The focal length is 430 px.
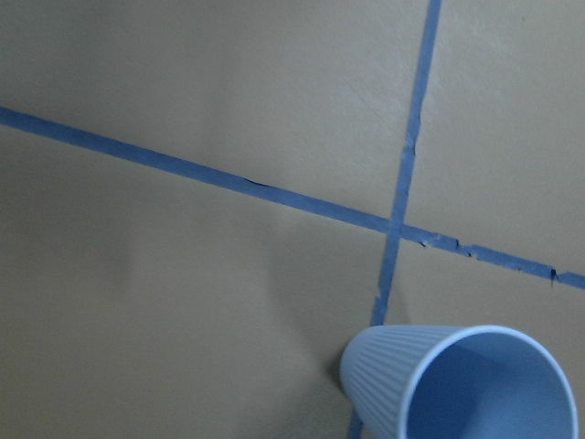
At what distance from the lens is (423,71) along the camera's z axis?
11.83 inches

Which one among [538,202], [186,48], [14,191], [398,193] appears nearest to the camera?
[14,191]

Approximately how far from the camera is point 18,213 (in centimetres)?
23.6

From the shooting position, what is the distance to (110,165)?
0.249m

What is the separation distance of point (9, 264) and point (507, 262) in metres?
0.314

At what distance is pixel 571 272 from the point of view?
31.0 centimetres

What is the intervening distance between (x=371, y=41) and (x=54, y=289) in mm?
254

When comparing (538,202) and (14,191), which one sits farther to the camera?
(538,202)

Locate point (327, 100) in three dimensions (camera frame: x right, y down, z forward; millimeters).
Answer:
(23, -81, 283)

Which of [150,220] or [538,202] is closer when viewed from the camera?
[150,220]

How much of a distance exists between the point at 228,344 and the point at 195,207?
0.277ft

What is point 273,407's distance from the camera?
0.256 metres

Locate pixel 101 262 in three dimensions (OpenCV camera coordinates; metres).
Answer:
(-0.109, 0.023, 0.243)

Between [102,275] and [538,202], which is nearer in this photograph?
[102,275]

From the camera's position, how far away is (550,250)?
309 millimetres

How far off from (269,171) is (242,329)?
0.099 meters

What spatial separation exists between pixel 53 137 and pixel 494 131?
29.2 cm

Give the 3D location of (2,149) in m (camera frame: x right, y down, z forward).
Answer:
(-0.163, -0.041, 0.238)

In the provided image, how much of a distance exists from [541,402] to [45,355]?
259mm

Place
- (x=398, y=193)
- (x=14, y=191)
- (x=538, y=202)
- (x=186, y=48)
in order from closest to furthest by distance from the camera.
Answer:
(x=14, y=191) → (x=186, y=48) → (x=398, y=193) → (x=538, y=202)

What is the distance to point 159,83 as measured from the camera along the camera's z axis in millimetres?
260

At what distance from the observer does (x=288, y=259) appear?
0.266 meters

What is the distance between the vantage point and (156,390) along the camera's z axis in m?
0.243
